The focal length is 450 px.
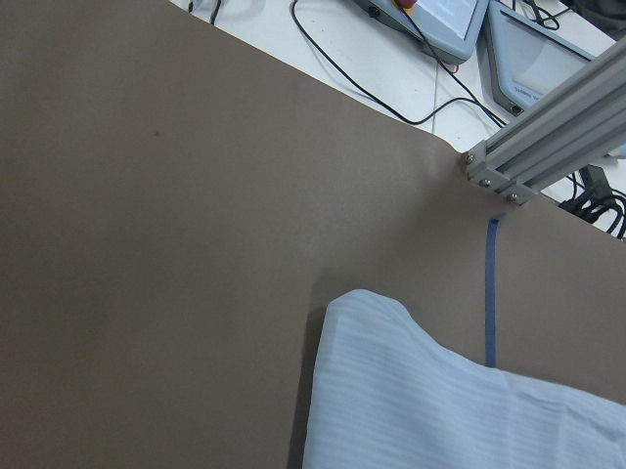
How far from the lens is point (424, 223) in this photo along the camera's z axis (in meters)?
0.366

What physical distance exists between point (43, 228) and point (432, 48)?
0.569 metres

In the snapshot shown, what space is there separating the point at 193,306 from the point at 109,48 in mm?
185

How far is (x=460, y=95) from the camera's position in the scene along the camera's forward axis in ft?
2.127

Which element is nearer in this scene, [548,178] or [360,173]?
[360,173]

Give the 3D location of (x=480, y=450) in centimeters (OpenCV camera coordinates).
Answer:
(11.1, 14.3, 30.3)

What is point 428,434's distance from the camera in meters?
0.290

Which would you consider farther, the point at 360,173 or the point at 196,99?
the point at 360,173

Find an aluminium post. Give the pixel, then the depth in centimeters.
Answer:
(548,127), 34.2 centimeters

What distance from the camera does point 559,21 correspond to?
88.7 centimetres

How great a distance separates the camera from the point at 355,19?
614 mm

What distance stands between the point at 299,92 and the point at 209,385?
0.768 ft

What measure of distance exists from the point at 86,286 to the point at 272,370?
0.366 feet

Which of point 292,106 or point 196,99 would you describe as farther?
point 292,106

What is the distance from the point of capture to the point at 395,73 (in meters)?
0.605

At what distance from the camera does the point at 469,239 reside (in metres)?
0.380

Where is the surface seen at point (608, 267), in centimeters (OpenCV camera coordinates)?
(29.6, 3.0, 45.4)

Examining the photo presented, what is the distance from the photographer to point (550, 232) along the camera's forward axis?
1.422ft
